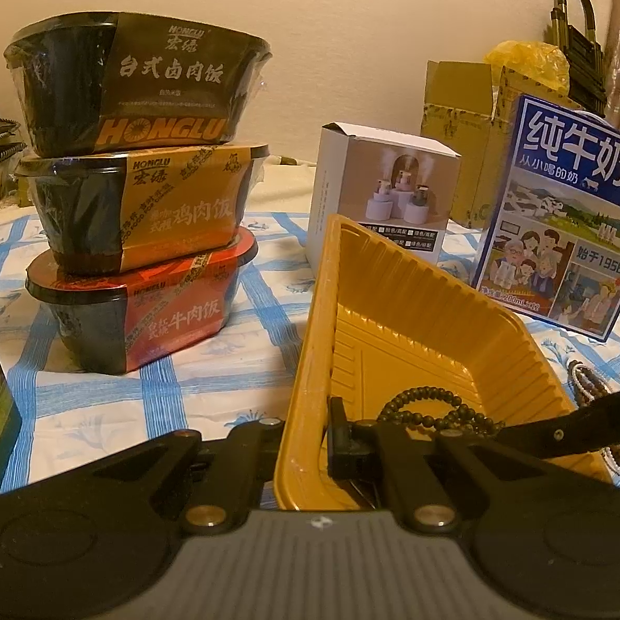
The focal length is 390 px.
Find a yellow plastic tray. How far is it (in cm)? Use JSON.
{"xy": [390, 323], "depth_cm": 34.3}
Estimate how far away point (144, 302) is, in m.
0.259
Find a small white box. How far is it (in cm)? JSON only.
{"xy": [393, 181], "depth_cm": 38.6}
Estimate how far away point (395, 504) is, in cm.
6.5
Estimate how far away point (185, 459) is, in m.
0.083
